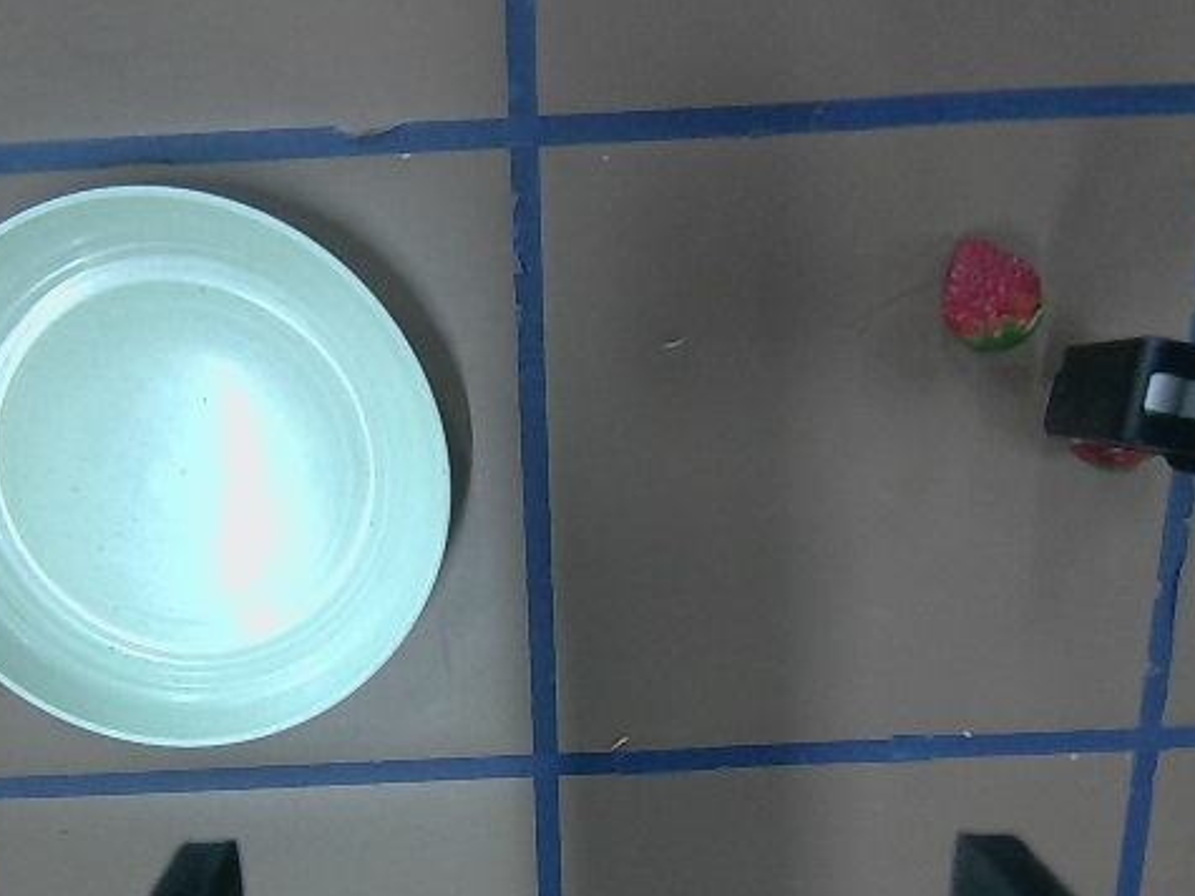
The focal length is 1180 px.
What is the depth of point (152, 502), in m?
0.43
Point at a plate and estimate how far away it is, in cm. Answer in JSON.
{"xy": [169, 479], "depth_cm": 43.0}
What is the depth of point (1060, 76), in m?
0.39
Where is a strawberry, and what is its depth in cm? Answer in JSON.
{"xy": [989, 290], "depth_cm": 39.0}
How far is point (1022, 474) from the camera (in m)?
0.43
